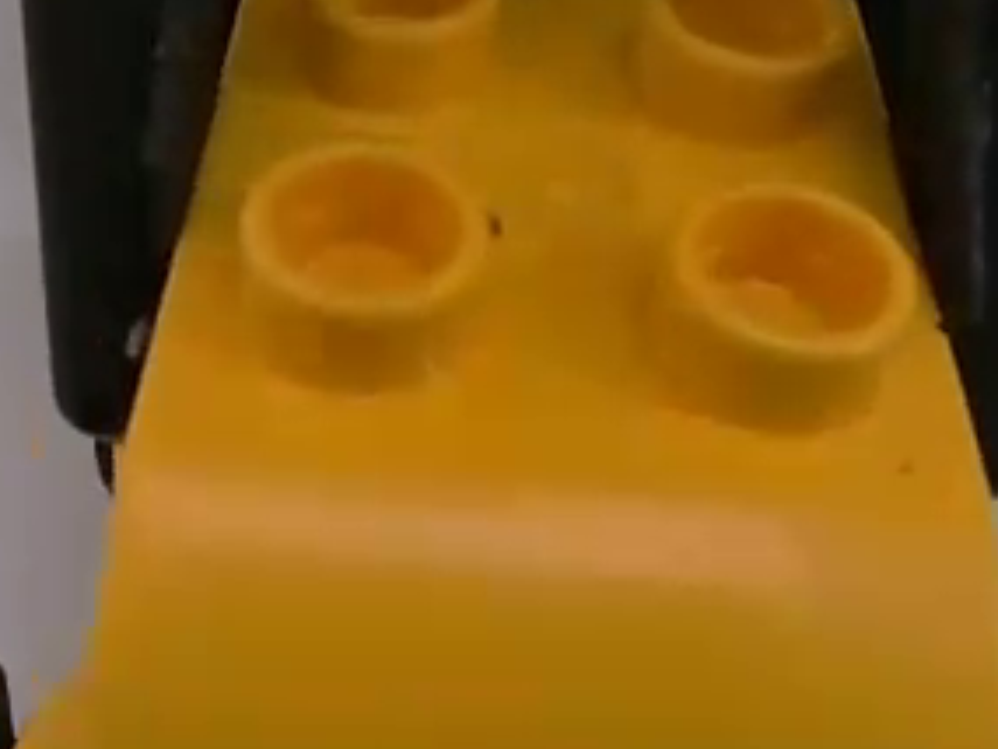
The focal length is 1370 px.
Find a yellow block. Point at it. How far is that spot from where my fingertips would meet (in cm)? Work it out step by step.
Where the fingertips would meet: pixel (411, 743), depth ≈ 9.5 cm
Yellow block: pixel (534, 708), depth ≈ 5.2 cm
Forward = object depth − fingertip depth = 5.2 − 9.5 = -4.3 cm
Right of the fingertips ≈ 0.4 cm
Down from the fingertips ≈ -1.7 cm
Distance = √(forward² + right² + down²) = √((-4.3)² + 0.4² + (-1.7)²) = 4.6 cm
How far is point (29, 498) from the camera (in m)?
0.122
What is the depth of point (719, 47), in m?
0.071
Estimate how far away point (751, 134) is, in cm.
6.7
